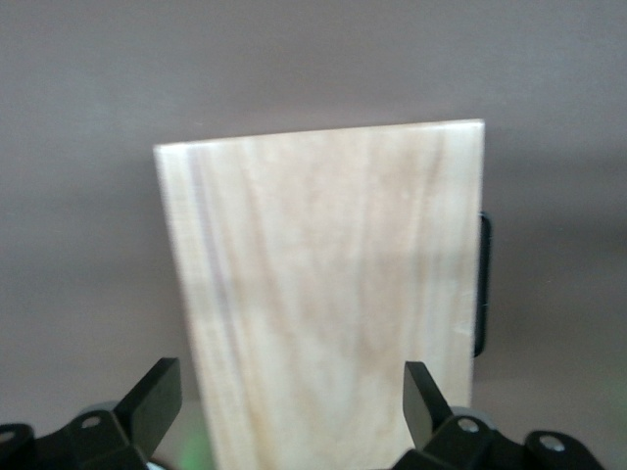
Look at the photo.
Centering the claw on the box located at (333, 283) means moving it 25 millimetres right and 10 millimetres up.
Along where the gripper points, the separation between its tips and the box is 163 millimetres.
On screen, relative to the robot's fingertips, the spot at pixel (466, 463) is lower.
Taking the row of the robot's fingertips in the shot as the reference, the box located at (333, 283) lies above it.
